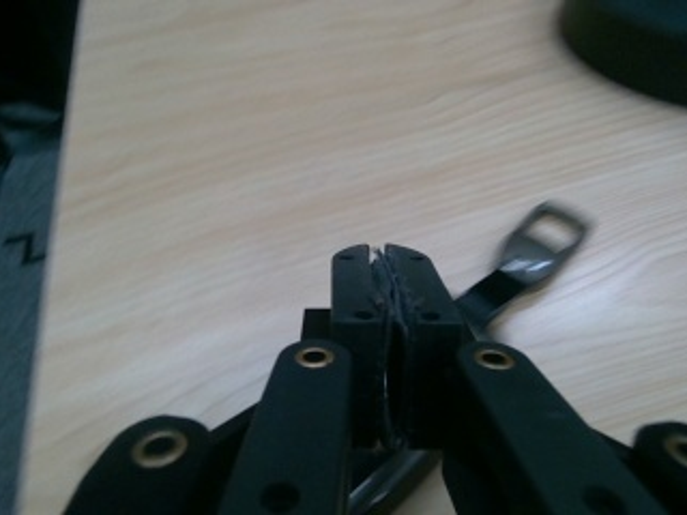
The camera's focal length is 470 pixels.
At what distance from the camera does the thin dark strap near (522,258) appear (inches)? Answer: 6.5 inches
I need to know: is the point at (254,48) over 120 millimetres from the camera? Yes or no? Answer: Yes
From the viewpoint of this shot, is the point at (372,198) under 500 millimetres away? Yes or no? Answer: Yes
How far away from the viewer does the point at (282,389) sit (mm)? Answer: 65 millimetres
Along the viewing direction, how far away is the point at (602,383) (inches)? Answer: 5.6 inches
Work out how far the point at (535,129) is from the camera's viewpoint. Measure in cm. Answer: 21.4 centimetres
